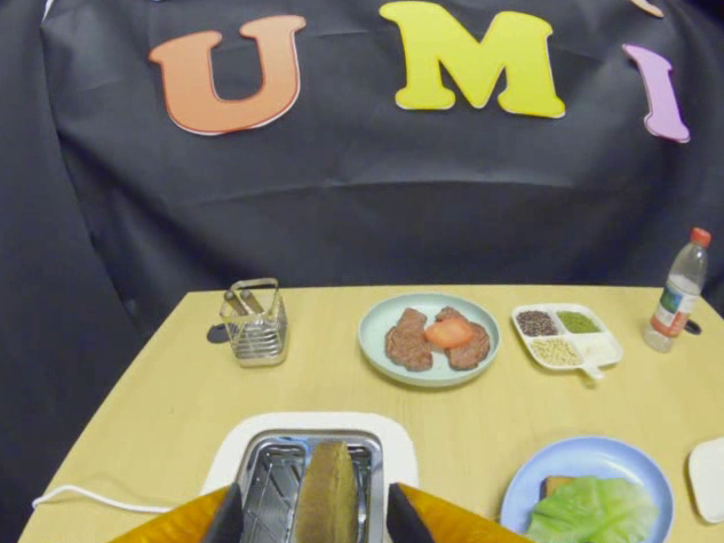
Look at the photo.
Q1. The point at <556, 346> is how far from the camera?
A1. Approx. 0.474 m.

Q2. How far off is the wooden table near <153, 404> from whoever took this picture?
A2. Approx. 0.411 m.

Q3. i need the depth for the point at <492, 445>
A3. Approx. 0.342 m.

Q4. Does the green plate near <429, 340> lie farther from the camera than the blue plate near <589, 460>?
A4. Yes.

